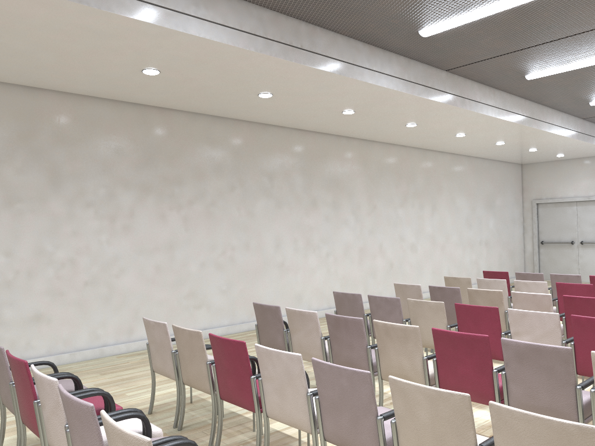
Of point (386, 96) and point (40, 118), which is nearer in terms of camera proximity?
point (40, 118)

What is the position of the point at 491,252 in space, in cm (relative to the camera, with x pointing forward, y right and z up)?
(1421, 534, -81)

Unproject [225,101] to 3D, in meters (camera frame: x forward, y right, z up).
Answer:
(7.32, -1.02, 1.74)

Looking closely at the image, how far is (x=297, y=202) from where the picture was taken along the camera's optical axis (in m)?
9.41

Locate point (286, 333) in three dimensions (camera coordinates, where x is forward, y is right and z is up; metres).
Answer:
(5.16, -0.11, -1.10)

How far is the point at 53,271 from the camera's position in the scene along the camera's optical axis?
21.5 ft

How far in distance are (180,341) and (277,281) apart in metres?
4.93

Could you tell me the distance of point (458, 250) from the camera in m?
13.1

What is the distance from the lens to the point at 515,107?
30.5ft

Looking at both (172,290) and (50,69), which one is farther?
(172,290)

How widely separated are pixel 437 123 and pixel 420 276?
408cm

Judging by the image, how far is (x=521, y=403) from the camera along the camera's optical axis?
3410 millimetres

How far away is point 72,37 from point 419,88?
458 cm

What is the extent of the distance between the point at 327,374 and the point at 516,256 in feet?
45.5

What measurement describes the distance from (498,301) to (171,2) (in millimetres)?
4760

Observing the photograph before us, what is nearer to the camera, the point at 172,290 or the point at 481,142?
the point at 172,290

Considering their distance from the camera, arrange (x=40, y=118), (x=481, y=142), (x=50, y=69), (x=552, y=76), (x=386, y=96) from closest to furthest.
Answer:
(x=50, y=69) < (x=40, y=118) < (x=386, y=96) < (x=552, y=76) < (x=481, y=142)

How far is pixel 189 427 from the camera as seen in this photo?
14.2ft

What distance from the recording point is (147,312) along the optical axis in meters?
7.40

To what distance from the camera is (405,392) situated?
252 centimetres

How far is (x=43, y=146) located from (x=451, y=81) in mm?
5851

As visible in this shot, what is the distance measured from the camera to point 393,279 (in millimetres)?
11243

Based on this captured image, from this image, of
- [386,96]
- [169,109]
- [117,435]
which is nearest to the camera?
[117,435]
